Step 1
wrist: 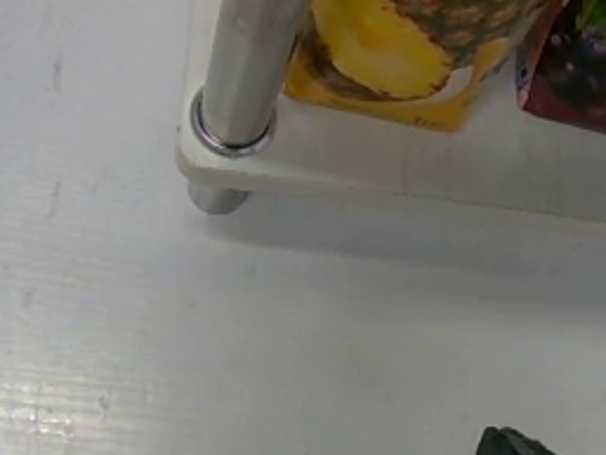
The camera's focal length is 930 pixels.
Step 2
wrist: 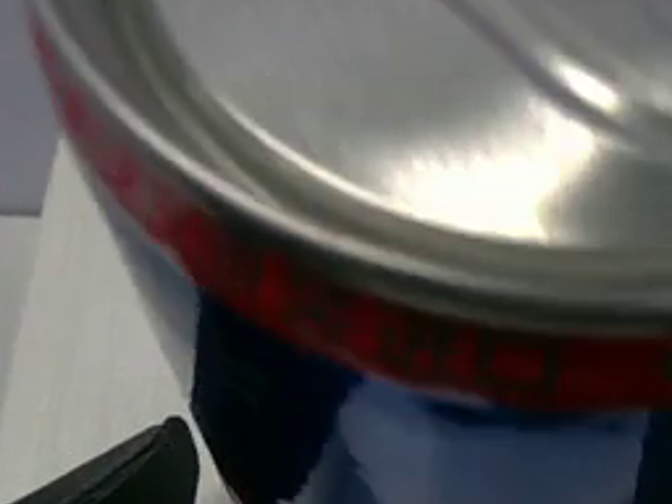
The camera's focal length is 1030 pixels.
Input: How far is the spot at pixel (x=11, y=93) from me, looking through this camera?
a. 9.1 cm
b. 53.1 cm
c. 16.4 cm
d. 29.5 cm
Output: b
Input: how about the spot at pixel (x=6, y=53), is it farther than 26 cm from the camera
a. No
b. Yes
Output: b
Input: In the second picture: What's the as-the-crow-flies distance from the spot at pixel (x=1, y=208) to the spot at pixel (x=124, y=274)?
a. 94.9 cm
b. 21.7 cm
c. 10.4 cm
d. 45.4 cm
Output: d
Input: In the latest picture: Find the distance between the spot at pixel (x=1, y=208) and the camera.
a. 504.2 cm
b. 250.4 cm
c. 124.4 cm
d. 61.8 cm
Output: d
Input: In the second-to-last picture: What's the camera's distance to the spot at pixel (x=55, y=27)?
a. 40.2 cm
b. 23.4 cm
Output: a
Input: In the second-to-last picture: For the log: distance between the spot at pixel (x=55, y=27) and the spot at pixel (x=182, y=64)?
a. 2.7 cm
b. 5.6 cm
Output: b
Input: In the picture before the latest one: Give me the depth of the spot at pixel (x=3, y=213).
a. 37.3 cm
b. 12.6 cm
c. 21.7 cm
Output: a
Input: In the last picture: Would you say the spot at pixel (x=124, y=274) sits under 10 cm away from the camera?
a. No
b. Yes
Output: a
